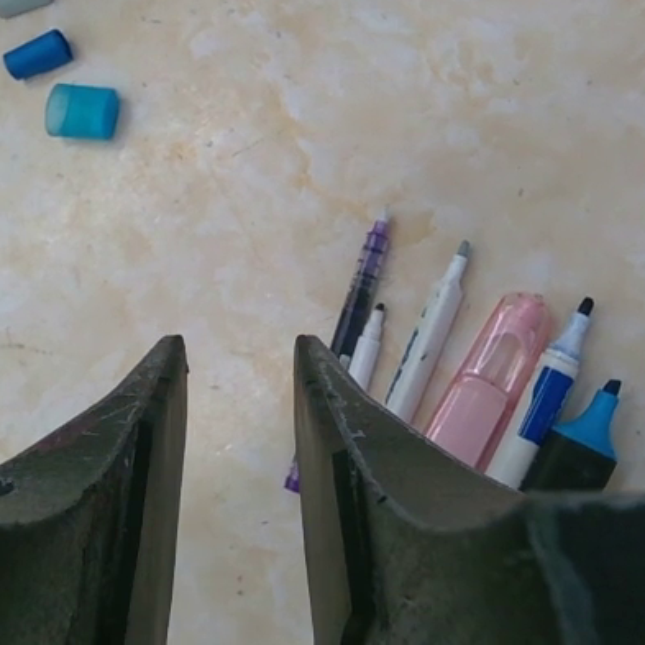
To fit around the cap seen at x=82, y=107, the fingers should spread 3 centimeters.
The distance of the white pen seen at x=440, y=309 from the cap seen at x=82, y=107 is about 19 centimeters.
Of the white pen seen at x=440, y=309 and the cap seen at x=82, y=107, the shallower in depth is the white pen.
